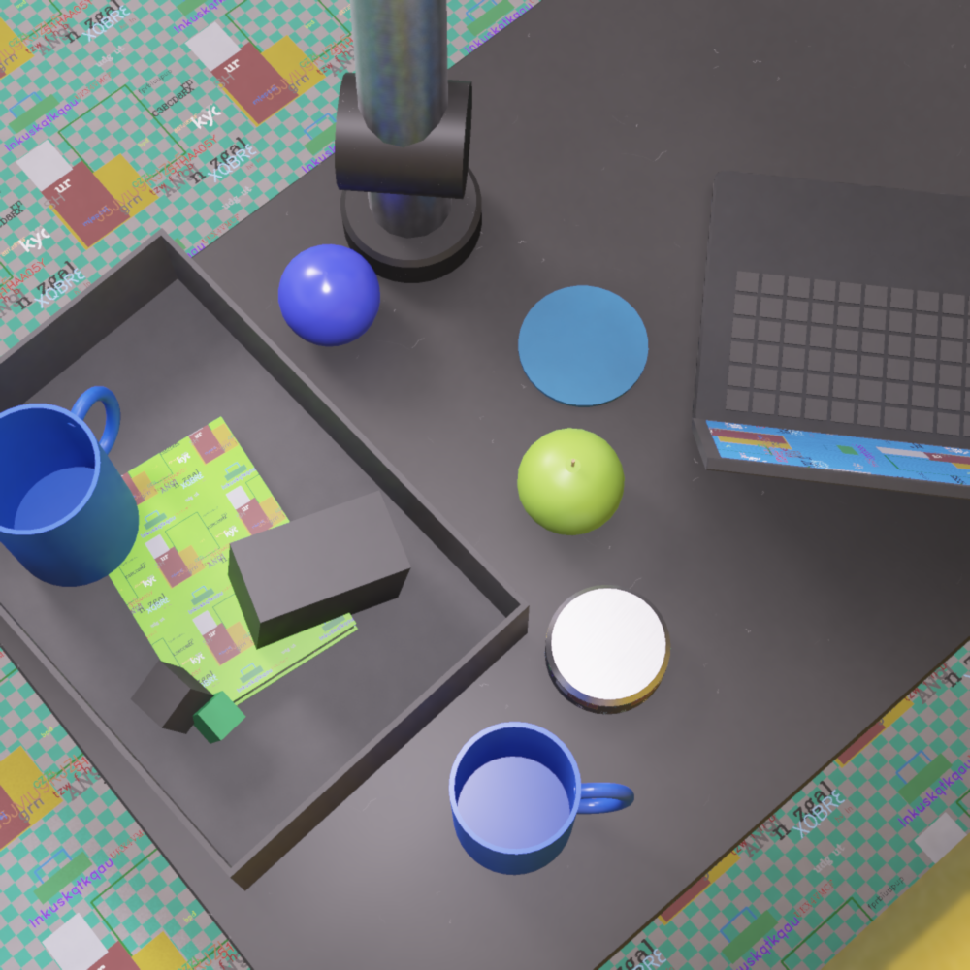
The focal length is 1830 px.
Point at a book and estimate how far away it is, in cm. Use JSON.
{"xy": [192, 565], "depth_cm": 127.8}
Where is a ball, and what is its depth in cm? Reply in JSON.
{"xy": [329, 295], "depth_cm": 128.8}
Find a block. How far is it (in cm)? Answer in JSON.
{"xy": [317, 568], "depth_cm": 119.6}
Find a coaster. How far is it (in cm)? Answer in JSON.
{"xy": [583, 346], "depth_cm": 134.6}
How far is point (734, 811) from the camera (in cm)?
123.9
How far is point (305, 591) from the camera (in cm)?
119.1
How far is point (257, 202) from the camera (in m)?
2.093
